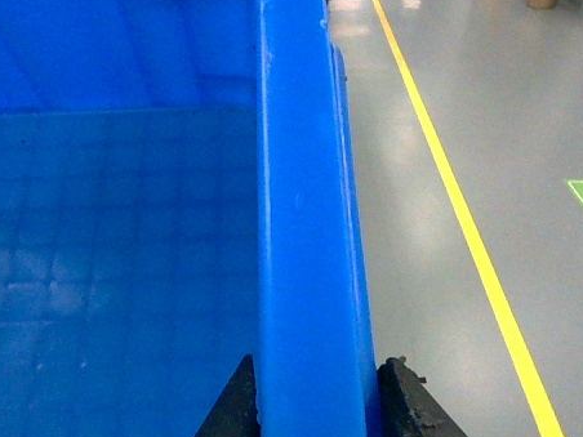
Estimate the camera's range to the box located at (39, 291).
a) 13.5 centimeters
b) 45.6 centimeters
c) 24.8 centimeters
c
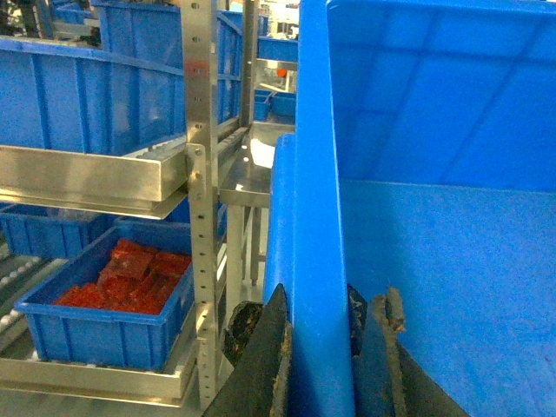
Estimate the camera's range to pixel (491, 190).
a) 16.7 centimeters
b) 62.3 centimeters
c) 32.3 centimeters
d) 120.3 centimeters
c
